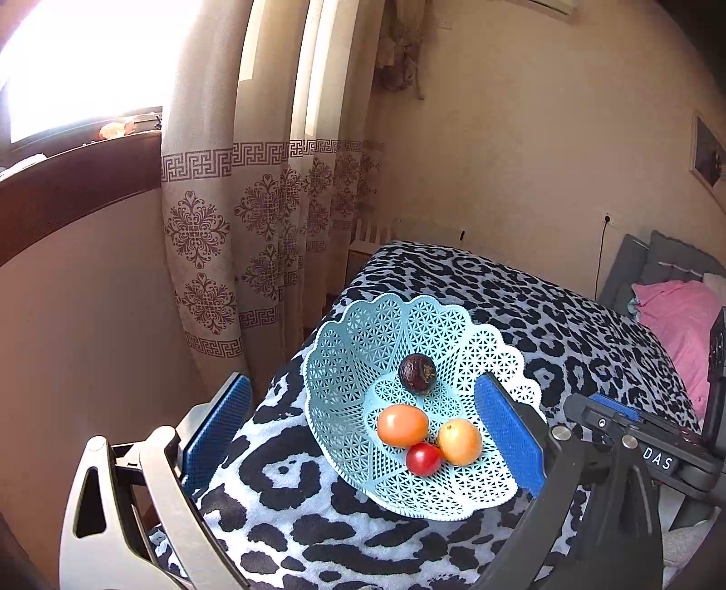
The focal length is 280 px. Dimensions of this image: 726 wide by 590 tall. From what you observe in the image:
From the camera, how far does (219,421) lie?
8.5 cm

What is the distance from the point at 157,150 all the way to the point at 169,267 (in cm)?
24.2

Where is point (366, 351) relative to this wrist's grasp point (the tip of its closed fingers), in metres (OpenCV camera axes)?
(0.006, 0.018, 0.140)

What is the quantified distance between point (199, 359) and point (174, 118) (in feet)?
1.772

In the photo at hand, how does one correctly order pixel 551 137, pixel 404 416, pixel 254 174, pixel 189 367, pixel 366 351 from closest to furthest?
pixel 404 416 < pixel 366 351 < pixel 254 174 < pixel 189 367 < pixel 551 137

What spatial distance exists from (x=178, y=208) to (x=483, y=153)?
154.5cm

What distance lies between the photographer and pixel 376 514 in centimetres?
15.7

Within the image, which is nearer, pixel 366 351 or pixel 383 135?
pixel 366 351

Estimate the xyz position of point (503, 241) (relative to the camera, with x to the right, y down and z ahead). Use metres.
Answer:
(0.880, -0.345, 1.534)

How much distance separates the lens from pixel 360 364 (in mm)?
263

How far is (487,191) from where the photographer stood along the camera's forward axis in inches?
56.75

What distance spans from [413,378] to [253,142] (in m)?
0.520

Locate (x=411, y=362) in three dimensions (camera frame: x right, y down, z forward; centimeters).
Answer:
(4.7, 5.9, 24.7)

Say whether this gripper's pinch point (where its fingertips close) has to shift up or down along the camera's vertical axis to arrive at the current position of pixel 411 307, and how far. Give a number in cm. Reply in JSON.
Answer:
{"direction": "up", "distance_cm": 2.5}

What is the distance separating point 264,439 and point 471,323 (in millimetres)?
234

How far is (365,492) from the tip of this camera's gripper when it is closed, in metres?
0.085

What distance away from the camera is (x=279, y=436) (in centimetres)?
19.9

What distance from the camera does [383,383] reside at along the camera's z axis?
0.862ft

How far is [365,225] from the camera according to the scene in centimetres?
174.1

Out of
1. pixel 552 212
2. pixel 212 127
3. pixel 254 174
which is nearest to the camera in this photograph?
pixel 212 127

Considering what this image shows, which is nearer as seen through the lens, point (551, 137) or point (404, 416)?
point (404, 416)

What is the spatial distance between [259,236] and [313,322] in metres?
0.667

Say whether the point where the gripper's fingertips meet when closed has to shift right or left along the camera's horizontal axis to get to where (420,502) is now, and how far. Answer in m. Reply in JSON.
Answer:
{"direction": "right", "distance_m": 0.043}

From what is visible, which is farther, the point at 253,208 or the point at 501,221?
the point at 501,221

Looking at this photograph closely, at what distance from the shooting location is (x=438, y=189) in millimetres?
1532

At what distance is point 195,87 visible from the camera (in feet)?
0.972

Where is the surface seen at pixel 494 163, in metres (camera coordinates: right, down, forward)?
(0.775, -0.777, 1.346)
